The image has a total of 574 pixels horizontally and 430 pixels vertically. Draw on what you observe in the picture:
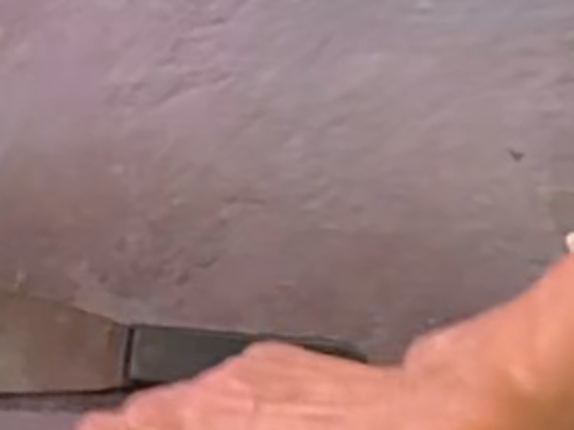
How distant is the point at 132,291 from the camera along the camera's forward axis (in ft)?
1.638

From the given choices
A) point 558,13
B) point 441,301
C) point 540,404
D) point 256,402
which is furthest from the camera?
point 558,13

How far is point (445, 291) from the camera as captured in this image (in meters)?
0.517

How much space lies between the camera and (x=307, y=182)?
0.534 m

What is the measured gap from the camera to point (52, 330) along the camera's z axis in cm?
47.9

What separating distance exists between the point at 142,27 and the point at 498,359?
269 millimetres

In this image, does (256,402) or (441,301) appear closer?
(256,402)

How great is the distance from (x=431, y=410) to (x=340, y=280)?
6.02 inches

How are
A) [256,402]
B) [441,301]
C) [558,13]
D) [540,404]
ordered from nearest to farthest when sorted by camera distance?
1. [540,404]
2. [256,402]
3. [441,301]
4. [558,13]

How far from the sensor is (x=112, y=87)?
0.545m

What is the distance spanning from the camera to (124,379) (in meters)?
0.474

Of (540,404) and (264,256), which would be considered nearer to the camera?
(540,404)

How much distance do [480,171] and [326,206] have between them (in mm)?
71

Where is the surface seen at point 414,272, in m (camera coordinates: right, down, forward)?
(0.053, 0.024, 0.520)

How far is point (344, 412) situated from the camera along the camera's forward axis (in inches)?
14.95

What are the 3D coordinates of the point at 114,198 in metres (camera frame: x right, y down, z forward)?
(-0.073, -0.007, 0.516)

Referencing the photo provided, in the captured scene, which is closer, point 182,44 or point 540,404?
point 540,404

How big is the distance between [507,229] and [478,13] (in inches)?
4.41

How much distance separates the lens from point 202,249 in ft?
1.681

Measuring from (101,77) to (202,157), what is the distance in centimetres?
6.1

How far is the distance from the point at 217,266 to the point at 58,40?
0.435 feet

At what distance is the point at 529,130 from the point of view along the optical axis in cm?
55.9

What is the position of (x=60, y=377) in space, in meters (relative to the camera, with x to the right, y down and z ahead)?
(-0.089, 0.064, 0.472)
